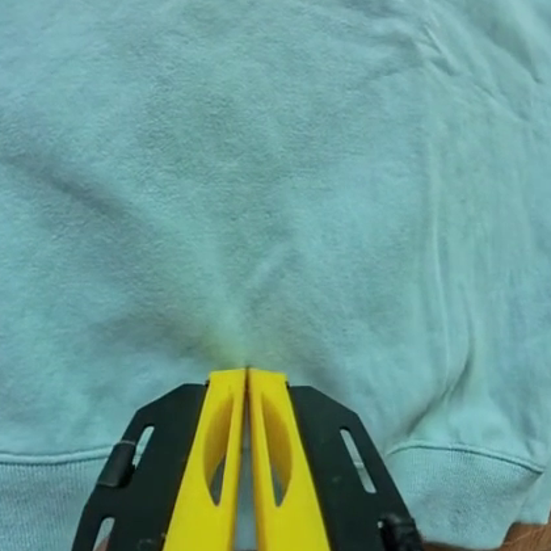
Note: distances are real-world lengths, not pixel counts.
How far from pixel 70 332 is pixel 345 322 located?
123mm

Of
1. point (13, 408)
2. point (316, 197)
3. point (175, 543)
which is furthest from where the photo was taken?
point (316, 197)

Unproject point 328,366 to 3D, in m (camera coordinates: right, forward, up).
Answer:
(0.026, 0.171, -0.042)

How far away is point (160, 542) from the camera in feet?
0.19

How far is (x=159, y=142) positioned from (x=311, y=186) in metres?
0.07

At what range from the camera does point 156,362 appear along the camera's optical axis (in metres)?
0.14

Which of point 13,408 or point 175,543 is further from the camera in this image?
point 13,408

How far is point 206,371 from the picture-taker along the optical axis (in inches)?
5.93

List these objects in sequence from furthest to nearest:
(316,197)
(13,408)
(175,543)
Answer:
1. (316,197)
2. (13,408)
3. (175,543)

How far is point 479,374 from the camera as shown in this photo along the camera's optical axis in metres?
0.21

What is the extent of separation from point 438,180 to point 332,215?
0.07 metres

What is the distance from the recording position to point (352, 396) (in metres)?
0.17

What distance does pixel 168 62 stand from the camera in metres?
0.15

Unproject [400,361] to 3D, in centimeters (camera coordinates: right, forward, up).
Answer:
(6.6, 18.4, -4.2)

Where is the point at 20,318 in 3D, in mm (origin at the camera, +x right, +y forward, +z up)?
(-102, 127, -12)

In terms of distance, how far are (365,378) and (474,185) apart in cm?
13.5

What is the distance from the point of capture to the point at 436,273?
195 mm

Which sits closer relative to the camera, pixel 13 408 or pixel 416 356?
pixel 13 408

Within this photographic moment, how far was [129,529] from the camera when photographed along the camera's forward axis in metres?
0.06

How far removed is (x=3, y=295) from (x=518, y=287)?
29.0 cm

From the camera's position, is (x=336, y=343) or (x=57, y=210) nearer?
(x=57, y=210)

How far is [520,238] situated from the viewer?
0.23 metres

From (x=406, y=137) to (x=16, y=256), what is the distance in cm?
19.2
